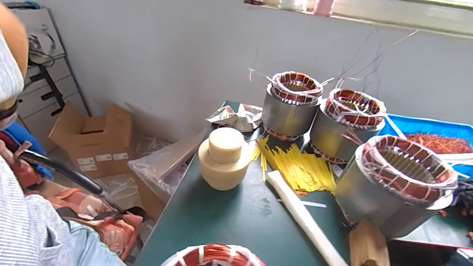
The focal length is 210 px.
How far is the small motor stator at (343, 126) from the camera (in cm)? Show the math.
Edges: (364, 92), (329, 162)
Actual span ≈ 21.5 cm
Apparent span = √((364 − 329)² + (162 − 92)²) = 78 px
Depth = focal length × actual span ÷ apparent span = 210 × 21.5 ÷ 78 = 57.9 cm
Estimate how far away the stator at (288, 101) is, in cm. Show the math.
Edges: (292, 71), (292, 140)
Actual span ≈ 21.3 cm
Apparent span = 140 − 71 = 69 px
Depth = focal length × actual span ÷ apparent span = 210 × 21.3 ÷ 69 = 64.8 cm
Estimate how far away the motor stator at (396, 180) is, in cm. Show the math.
Edges: (356, 149), (448, 206)
Actual span ≈ 21.9 cm
Apparent span = √((448 − 356)² + (206 − 149)²) = 108 px
Depth = focal length × actual span ÷ apparent span = 210 × 21.9 ÷ 108 = 42.6 cm
